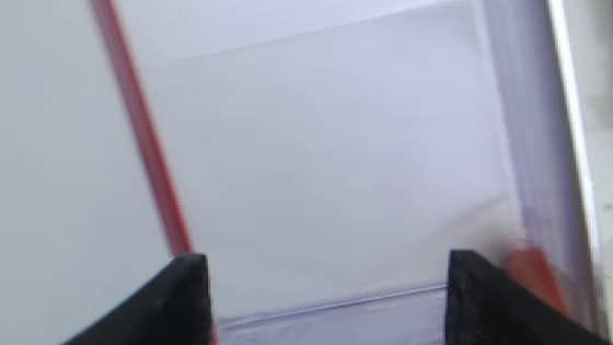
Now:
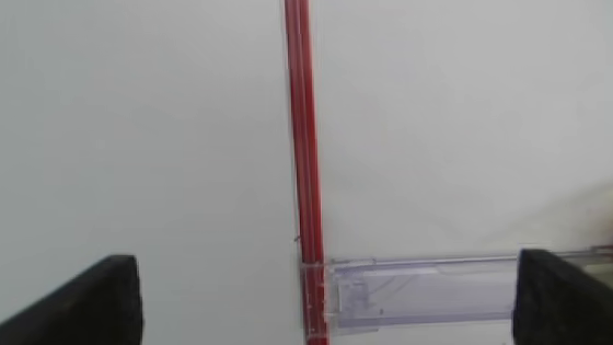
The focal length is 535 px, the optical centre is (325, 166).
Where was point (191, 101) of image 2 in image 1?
[56, 188]
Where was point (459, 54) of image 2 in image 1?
[301, 107]
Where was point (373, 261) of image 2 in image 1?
[262, 315]
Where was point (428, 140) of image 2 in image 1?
[290, 192]
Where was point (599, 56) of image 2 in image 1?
[436, 89]
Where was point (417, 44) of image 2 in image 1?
[259, 103]
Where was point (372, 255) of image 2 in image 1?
[260, 310]
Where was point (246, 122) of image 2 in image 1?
[112, 199]
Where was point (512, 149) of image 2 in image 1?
[373, 189]
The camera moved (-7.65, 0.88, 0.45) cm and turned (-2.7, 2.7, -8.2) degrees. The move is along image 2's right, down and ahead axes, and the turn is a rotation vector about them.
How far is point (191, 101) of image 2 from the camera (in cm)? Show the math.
Same point in image 1: (56, 188)
Lens distortion: small
With the camera's turn undone = (56, 188) rotated by (2.7, -2.7, 8.2) degrees = (25, 122)
Shift in x = 25 - 191 = -166 px
Pixels from centre = 25 - 325 = -300 px
Depth = (focal length * move right - pixels from centre * move ahead) / shift = (535 * (-7.65) - (-300) * 0.45) / (-166) = (-4092.75 - (-135)) / (-166) = -3957.75 / (-166) = 23.8 cm
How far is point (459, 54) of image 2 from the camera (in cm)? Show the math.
Same point in image 1: (301, 107)
Lens distortion: small
With the camera's turn undone = (301, 107) rotated by (2.7, -2.7, 8.2) degrees = (286, 77)
Shift in x = 286 - 459 = -173 px
Pixels from centre = 286 - 325 = -39 px
Depth = (focal length * move right - pixels from centre * move ahead) / shift = (535 * (-7.65) - (-39) * 0.45) / (-173) = (-4092.75 - (-17.55)) / (-173) = -4075.2 / (-173) = 23.6 cm
